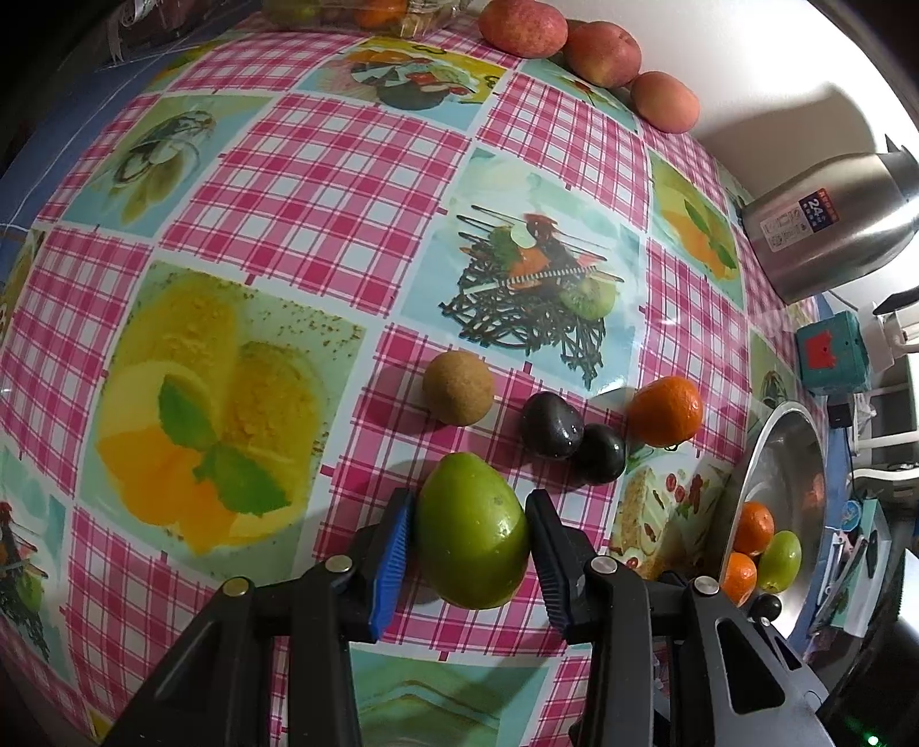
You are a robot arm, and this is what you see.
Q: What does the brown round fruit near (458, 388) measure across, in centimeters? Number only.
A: 2.5
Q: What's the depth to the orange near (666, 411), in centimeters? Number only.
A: 13.5
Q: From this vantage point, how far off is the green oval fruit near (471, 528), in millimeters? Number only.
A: 98
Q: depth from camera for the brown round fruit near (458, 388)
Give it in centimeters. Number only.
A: 11.7
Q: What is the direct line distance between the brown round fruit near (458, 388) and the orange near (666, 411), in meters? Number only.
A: 0.092
